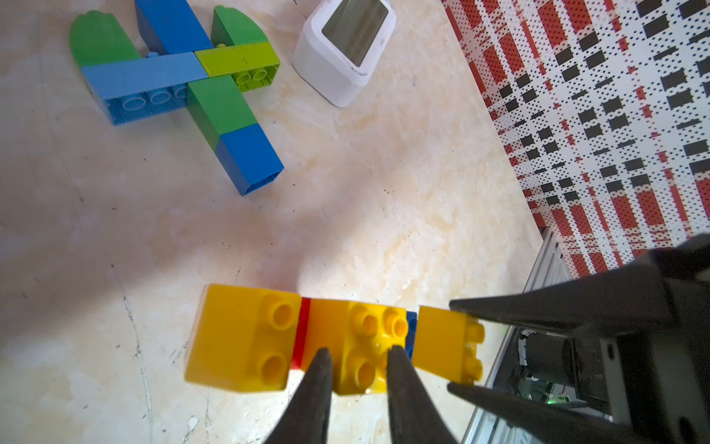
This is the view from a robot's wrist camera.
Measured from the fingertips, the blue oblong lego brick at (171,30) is 232 mm away.
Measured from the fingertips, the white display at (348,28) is 281 mm away.
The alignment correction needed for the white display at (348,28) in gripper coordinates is 10 mm left and 136 mm up.
